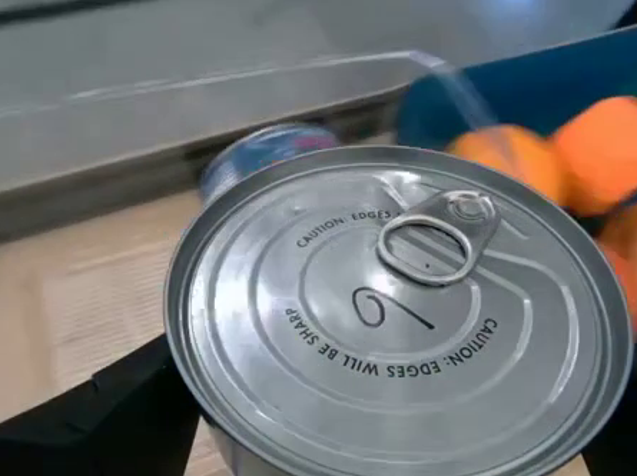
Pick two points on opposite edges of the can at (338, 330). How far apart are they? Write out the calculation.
Real span ≈ 7.8 cm
Opposite edges: (166, 330), (630, 330)
Span in pixels = 630 - 166 = 464 px
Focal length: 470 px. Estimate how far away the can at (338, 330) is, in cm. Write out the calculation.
Distance = focal length × real span / span in pixels = 470 × 7.8 / 464 = 7.9 cm
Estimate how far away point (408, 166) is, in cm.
10.1
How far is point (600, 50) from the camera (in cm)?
31.0
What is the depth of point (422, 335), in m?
0.077
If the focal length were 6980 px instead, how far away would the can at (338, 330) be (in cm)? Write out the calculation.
Distance = focal length × real span / span in pixels = 6980 × 7.8 / 464 = 117.3 cm
